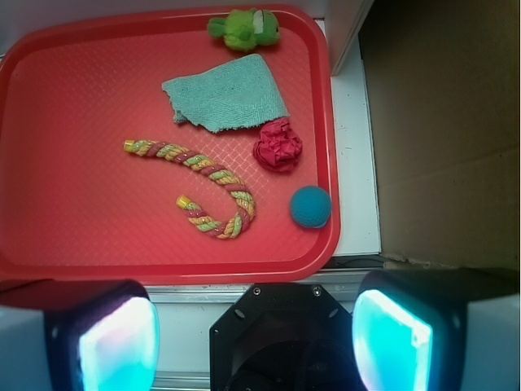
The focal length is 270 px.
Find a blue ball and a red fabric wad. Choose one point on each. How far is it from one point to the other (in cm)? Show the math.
Blue ball: at (312, 206), depth ≈ 27.4 cm
Red fabric wad: at (278, 145), depth ≈ 26.7 cm
Difference in the image plane ≈ 7.0 cm
Depth difference = 27.4 − 26.7 = 0.7 cm
Straight-line distance = √(difference in the image plane² + depth difference²) = √(7.0² + 0.7²) = 7.0 cm
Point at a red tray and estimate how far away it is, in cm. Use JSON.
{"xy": [74, 163], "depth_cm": 30.8}
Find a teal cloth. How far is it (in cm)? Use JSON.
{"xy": [228, 93], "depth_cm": 30.3}
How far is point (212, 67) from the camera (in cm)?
31.6
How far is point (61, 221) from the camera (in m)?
0.302
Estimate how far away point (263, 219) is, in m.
0.298
